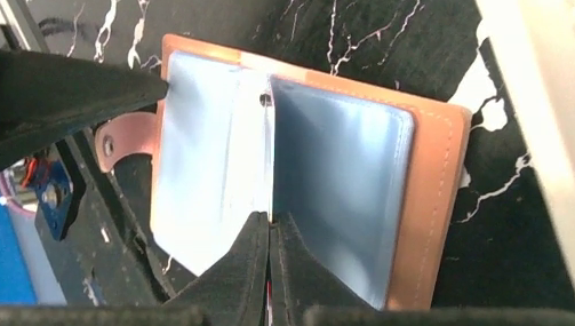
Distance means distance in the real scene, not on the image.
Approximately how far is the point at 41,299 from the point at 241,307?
0.420 metres

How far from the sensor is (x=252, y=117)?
191 millimetres

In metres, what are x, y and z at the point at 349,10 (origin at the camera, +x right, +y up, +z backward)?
(0.020, 0.049, -0.161)

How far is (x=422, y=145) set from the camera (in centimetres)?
14.3

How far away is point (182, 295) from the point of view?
0.276 ft

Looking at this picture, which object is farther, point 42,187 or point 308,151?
point 42,187

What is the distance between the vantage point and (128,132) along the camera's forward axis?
0.240 metres

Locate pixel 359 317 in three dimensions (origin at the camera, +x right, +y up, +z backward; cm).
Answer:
(0.5, -1.1, -3.4)

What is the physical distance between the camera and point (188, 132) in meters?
0.222

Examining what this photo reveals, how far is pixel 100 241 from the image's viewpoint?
339mm

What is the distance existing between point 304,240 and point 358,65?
6.4 cm

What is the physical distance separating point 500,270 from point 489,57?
0.057 metres

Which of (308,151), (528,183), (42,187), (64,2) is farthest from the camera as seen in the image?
(42,187)

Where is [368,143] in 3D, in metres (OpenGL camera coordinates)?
(0.025, 0.006, -0.154)

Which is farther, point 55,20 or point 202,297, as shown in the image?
point 55,20

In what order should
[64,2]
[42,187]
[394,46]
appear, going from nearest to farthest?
[394,46] → [64,2] → [42,187]

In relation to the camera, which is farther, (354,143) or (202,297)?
(354,143)

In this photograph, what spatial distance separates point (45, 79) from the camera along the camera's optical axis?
0.672 ft

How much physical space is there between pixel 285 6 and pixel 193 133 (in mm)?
71

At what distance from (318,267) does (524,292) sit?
66mm

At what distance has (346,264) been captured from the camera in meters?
0.165

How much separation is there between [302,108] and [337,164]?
0.025 m

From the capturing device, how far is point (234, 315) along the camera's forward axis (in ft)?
0.244
